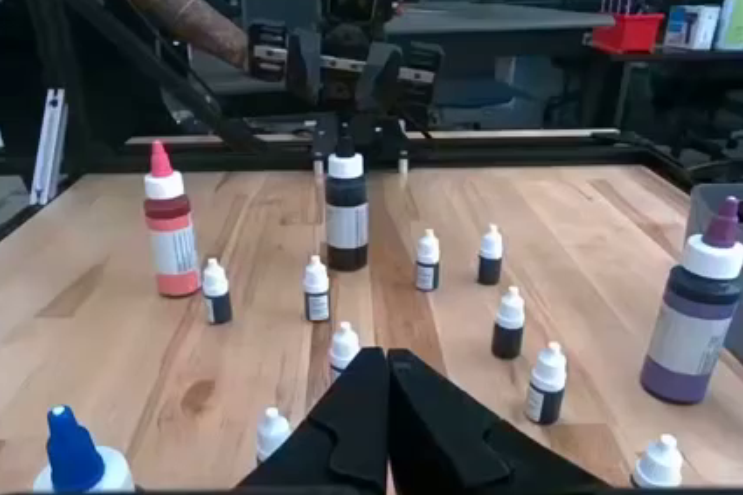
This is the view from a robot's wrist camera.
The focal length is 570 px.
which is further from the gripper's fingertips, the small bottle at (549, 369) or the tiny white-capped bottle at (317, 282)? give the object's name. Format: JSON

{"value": "tiny white-capped bottle"}

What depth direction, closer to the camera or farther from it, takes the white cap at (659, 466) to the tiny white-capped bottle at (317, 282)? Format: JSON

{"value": "farther"}

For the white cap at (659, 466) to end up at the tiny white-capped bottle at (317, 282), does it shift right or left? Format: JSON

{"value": "left"}

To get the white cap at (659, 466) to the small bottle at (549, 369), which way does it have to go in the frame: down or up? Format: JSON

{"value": "up"}

